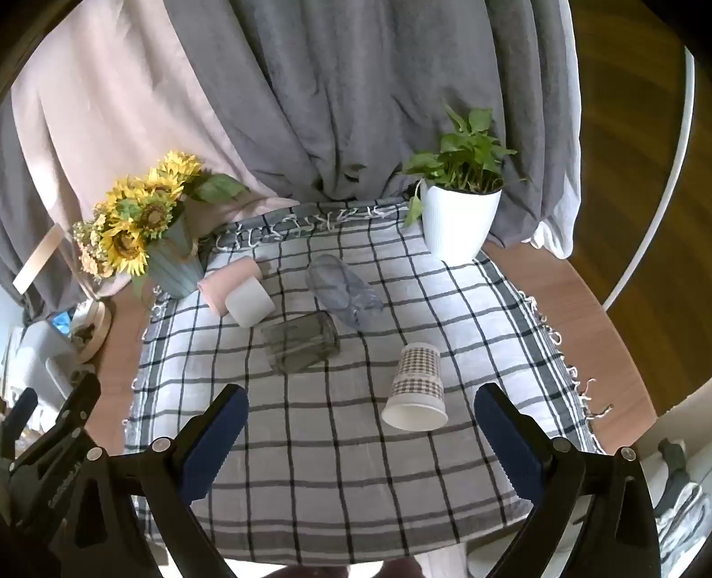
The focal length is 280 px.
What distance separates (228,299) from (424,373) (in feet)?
1.01

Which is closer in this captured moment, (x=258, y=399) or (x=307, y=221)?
(x=258, y=399)

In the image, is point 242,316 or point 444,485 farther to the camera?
point 242,316

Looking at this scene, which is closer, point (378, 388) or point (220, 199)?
point (378, 388)

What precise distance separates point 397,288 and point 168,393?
425mm

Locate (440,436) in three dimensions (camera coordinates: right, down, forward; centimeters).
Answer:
(10.3, 17.7, 29.0)

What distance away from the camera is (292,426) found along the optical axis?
318 millimetres

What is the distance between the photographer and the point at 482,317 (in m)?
0.40

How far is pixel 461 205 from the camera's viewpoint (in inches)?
15.24

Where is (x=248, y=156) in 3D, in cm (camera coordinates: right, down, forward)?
(-23.5, -29.2, 52.7)

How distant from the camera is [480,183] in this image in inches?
16.06

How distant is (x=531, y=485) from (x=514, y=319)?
396 mm

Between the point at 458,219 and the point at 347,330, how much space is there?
0.806 ft

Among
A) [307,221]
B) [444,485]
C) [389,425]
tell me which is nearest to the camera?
[444,485]

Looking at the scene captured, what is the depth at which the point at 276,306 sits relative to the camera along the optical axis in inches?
18.10

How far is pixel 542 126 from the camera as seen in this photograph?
1.037ft

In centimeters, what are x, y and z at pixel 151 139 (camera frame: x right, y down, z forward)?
(-40.9, -30.7, 38.2)

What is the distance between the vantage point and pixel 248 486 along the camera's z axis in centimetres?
26.1

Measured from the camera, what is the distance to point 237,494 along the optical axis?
252 mm

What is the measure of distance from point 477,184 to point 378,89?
8.98 inches

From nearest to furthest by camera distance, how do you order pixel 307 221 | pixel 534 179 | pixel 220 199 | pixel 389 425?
pixel 389 425 → pixel 534 179 → pixel 220 199 → pixel 307 221

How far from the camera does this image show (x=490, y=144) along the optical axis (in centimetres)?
30.8

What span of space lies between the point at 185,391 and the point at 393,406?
323mm
